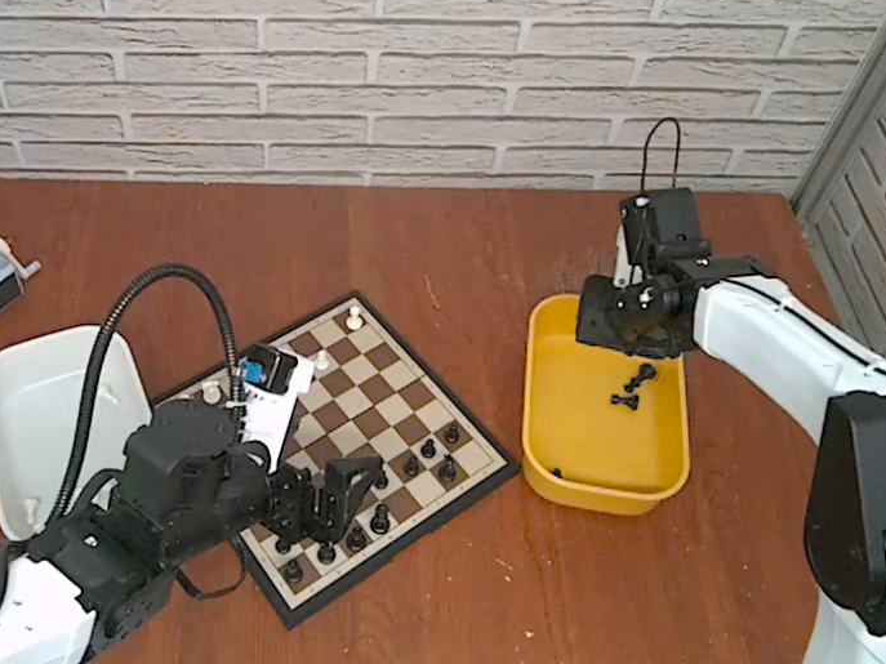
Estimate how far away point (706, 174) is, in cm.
127.0
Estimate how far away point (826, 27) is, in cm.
109.7
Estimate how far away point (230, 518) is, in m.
0.689
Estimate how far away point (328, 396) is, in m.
1.030
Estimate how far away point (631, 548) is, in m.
0.941
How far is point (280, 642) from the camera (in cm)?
87.1
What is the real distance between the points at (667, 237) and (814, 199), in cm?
59.6
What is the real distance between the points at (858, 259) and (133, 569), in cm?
102.1
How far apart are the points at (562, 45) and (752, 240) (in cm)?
37.7
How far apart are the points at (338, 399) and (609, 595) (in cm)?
33.8
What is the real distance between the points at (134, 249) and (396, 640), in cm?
58.4
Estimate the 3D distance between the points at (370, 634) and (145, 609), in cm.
33.1
